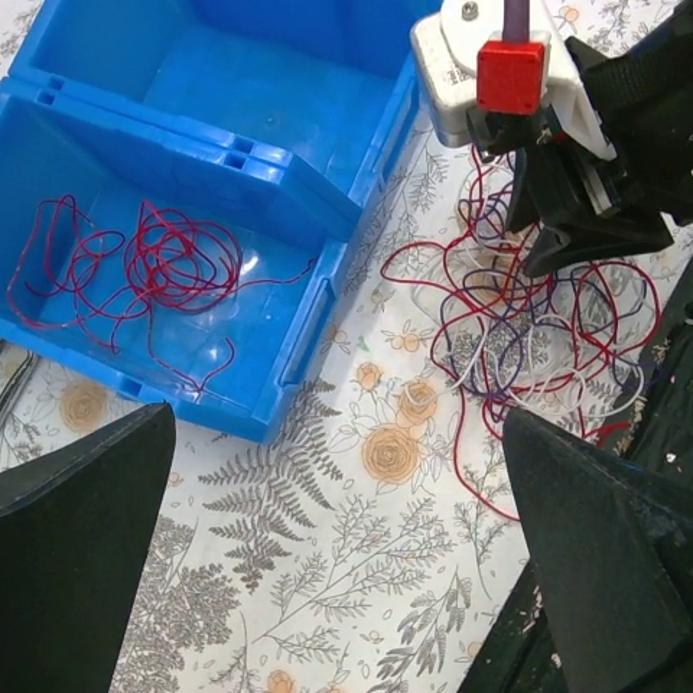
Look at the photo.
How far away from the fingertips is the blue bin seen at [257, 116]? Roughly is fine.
15 inches

